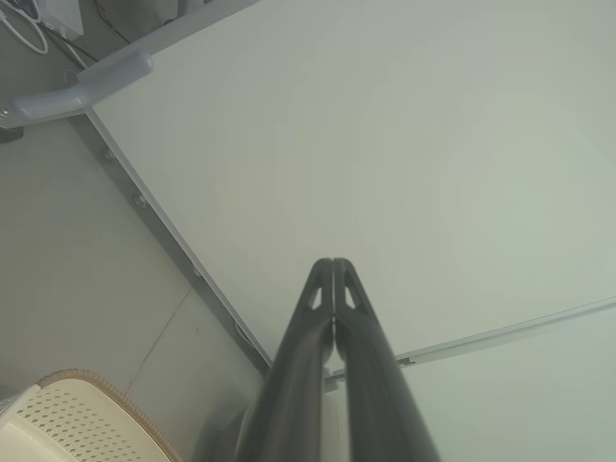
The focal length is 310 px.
Q1. How far into the scene is the spot at pixel (x=68, y=176), counting from the camera, in centimeters? Return JSON.
A1. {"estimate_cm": 66.1}

Q2. depth of the spot at pixel (x=593, y=311)
(Unit: centimeters) Return JSON.
A2. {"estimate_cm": 79.2}

Q3. What's the distance to the spot at pixel (x=226, y=190) from the camera position, in centimeters? Return JSON.
A3. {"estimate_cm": 73.4}

Q4. What's the depth to the spot at pixel (x=156, y=398), in centimeters? Return JSON.
A4. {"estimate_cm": 66.2}

